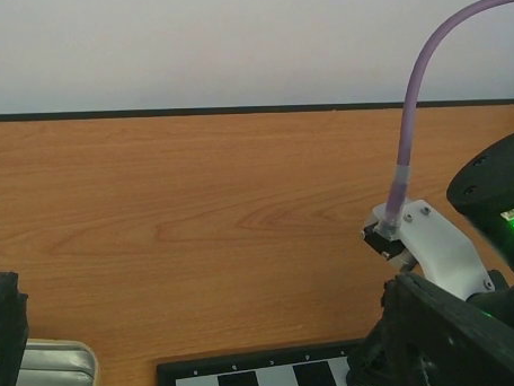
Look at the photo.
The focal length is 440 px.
In the gripper's forward direction, the gap from the tips to the metal tray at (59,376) measures 162mm.
The horizontal offset in the image from the tool tip to the metal tray is 113mm to the left.
Right now, the chessboard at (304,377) is 311mm from the gripper tips.
The gripper's vertical error to the metal tray, expressed in its own frame, is 240mm down.
